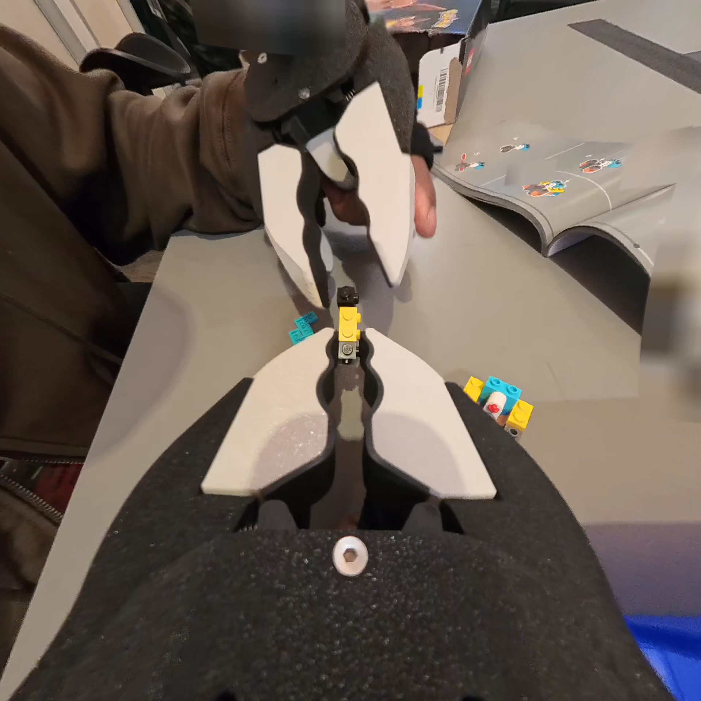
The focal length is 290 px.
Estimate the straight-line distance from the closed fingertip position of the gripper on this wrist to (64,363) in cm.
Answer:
22.1

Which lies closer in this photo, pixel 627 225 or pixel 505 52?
pixel 627 225

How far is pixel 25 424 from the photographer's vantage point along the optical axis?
192 millimetres

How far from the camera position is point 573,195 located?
0.219m

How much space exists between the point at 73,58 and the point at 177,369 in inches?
129.61

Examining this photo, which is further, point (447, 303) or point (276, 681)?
point (447, 303)

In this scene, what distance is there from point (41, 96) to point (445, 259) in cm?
33.3

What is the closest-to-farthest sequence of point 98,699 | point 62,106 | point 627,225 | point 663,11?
point 98,699 < point 627,225 < point 62,106 < point 663,11

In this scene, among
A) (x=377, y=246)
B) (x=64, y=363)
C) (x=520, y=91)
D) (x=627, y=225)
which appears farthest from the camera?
(x=520, y=91)

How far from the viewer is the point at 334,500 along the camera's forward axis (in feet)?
0.505

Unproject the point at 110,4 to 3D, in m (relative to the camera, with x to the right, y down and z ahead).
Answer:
(-1.978, -2.854, 2.424)

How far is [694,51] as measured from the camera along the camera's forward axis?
1.172 feet

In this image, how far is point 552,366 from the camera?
17.7cm

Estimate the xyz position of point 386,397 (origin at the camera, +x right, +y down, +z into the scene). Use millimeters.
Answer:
(11, 14, 89)

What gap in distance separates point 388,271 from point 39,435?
25.4 centimetres

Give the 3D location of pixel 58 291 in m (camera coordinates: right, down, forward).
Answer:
(-0.215, -0.044, 0.217)

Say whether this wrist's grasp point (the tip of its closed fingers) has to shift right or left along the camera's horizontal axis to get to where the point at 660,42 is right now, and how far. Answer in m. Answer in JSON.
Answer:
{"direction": "right", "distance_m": 0.405}

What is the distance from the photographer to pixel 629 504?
0.448 ft

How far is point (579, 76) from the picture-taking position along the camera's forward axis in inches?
14.36

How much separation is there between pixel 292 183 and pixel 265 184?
17 millimetres

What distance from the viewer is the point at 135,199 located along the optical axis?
28.3 cm

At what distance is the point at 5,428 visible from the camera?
0.599 ft

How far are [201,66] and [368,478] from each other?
2.055 m

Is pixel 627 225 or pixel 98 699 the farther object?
pixel 627 225

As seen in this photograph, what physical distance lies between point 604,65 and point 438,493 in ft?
1.910

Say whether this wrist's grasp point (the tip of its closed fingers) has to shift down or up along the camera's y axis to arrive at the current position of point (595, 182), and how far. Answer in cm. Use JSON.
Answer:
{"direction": "up", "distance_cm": 12.0}

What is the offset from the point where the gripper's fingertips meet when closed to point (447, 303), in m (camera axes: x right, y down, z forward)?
(0.070, -0.025, 0.067)
